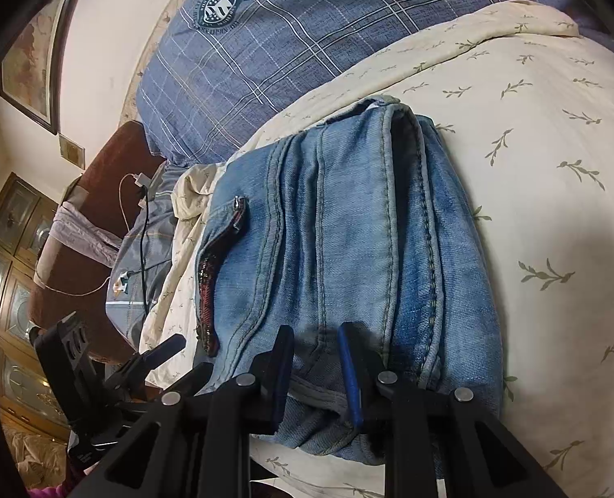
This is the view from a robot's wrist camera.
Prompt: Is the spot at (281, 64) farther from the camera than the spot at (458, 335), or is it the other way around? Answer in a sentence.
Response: The farther one is the spot at (281, 64).

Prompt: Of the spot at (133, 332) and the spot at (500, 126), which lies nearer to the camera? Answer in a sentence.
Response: The spot at (500, 126) is closest.

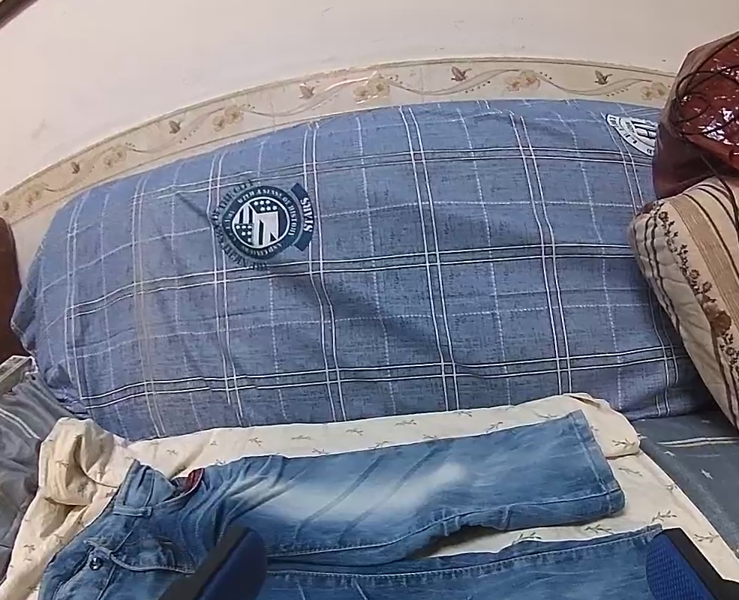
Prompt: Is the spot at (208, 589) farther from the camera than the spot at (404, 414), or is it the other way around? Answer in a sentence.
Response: The farther one is the spot at (404, 414).

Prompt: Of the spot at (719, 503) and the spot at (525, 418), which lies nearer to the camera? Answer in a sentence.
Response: The spot at (719, 503) is closest.

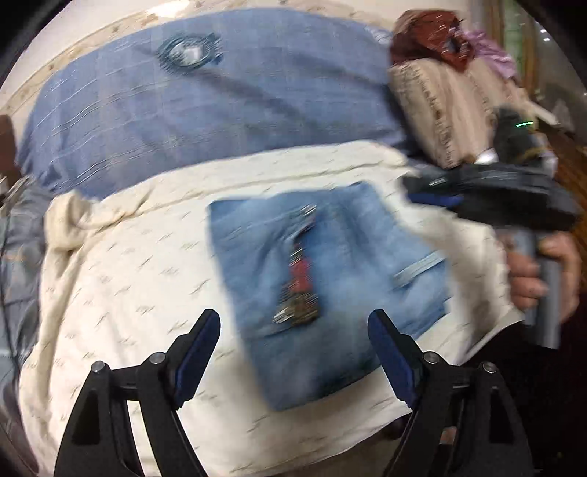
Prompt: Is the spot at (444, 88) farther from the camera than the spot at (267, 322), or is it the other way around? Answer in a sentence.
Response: The farther one is the spot at (444, 88).

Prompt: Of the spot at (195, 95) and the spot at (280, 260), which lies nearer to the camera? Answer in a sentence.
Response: The spot at (280, 260) is closest.

